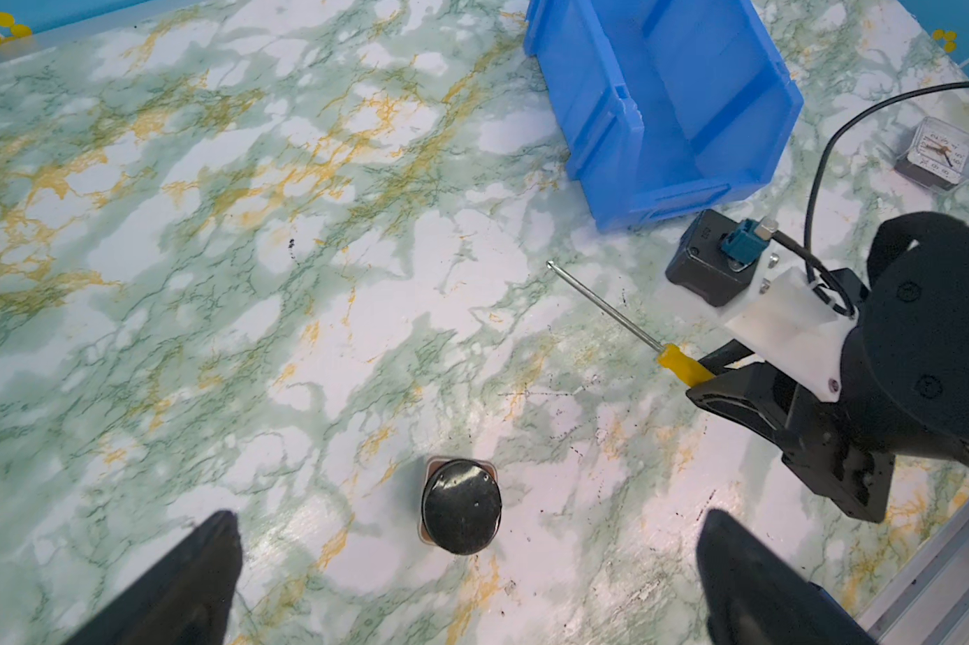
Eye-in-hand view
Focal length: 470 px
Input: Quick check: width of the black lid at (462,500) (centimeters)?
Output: 4.3
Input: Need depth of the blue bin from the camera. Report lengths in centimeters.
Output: 48.2
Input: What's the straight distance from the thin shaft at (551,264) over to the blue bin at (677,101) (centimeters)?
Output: 22.2
